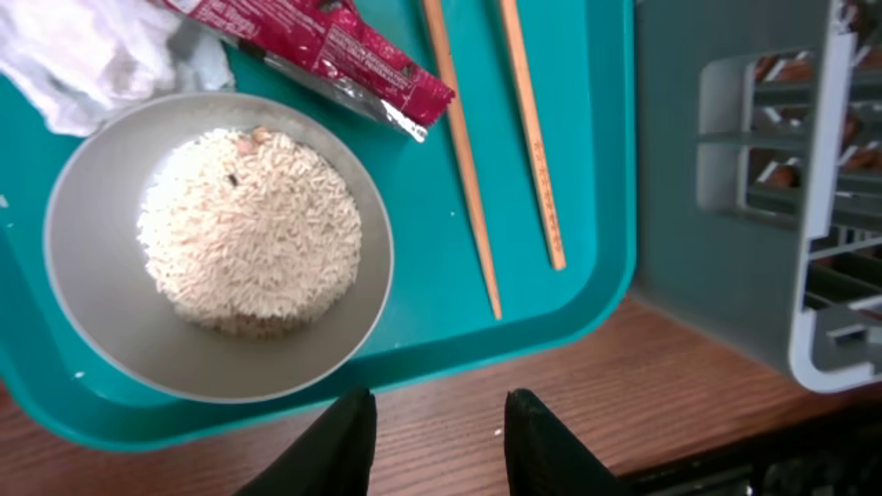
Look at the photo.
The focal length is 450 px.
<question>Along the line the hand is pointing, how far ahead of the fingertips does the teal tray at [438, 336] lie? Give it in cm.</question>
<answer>Approximately 12.9 centimetres</answer>
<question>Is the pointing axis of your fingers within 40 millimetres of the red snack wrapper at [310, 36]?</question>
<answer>No</answer>
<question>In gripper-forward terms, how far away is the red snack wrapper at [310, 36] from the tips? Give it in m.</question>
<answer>Approximately 0.107 metres</answer>
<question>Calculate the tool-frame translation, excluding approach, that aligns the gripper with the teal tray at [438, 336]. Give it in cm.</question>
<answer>0.2 centimetres left, then 7.9 centimetres down</answer>
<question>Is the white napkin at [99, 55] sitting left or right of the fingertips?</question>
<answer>Left</answer>
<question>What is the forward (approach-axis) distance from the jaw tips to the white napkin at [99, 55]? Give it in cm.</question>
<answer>Approximately 10.1 centimetres</answer>
